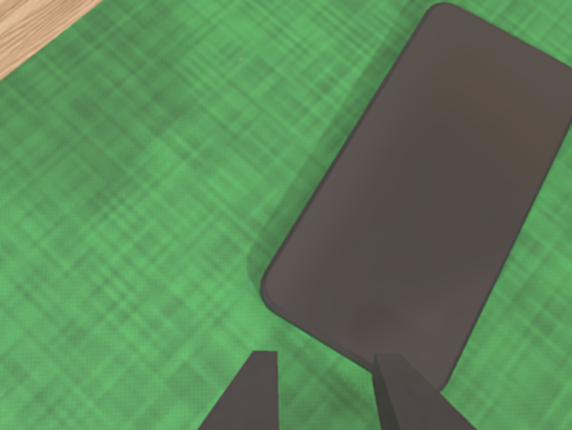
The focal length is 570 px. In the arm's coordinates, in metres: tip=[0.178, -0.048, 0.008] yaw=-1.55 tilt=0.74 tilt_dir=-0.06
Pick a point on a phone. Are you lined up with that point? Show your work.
Phone: pixel (426, 196)
Where the gripper would land if it went straight down: (291, 377)
Offset right in the picture ~ 0.049 m
Offset up in the picture ~ 0.067 m
Picture right, in the arm's axes = (cos(yaw), sin(yaw)) = (cos(-1.55), sin(-1.55)) = (0.021, -1.000)
Picture up, in the arm's axes = (-sin(yaw), cos(yaw)) = (1.000, 0.021)
Move = offset right * picture right + offset up * picture up = 0.049 * (0.021, -1.000) + 0.067 * (1.000, 0.021) = (0.068, -0.048) m
New position = tip + move = (0.178, -0.048) + (0.068, -0.048) = (0.246, -0.096) m
Distance to move = sqrt(0.068**2 + (-0.048)**2) = 0.083 m
Lined up (within 0.02 m)? 0.083 >= 0.02, so no
